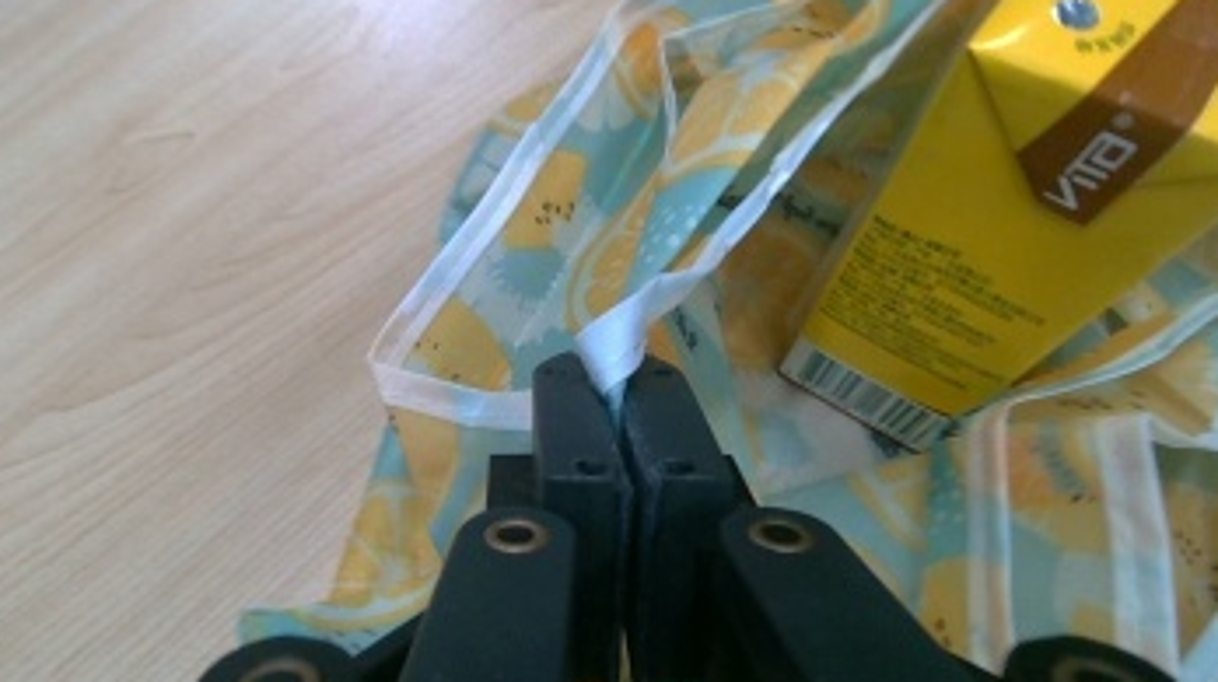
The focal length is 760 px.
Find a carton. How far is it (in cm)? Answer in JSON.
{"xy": [1079, 159], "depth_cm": 10.5}
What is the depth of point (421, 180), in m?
0.232
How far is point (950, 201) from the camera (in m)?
0.123
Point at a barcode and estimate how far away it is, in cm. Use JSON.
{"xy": [880, 407], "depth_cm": 17.8}
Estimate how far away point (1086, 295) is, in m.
0.121
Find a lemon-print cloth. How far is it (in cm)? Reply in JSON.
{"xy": [1023, 554], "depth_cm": 14.3}
